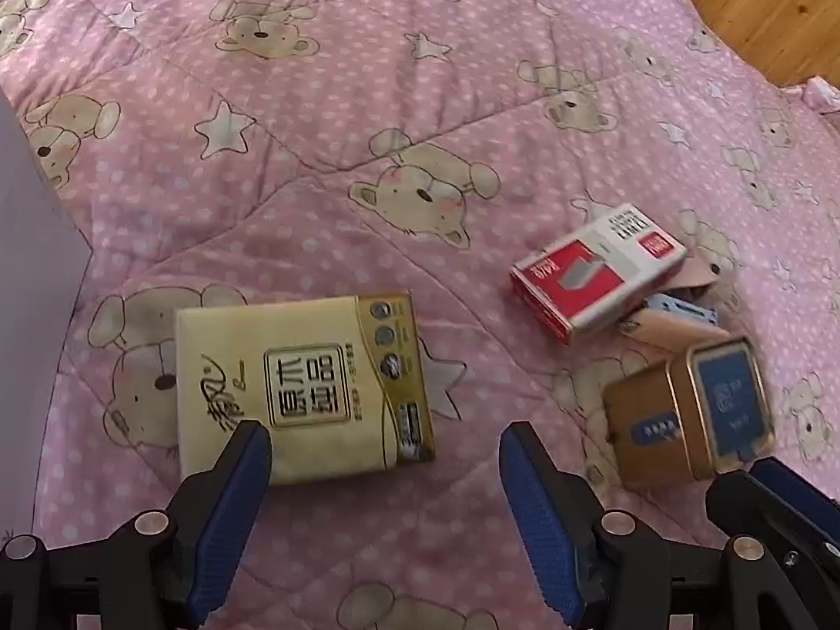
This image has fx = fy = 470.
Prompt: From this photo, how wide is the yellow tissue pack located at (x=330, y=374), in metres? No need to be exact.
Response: Just about 0.07 m.

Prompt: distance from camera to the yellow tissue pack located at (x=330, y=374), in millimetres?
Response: Somewhere near 132 mm.

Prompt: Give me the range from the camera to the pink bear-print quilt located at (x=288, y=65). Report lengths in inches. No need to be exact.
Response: I'd say 8 in.

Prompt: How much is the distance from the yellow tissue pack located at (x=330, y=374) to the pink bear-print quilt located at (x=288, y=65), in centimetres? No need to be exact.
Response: I get 16 cm.

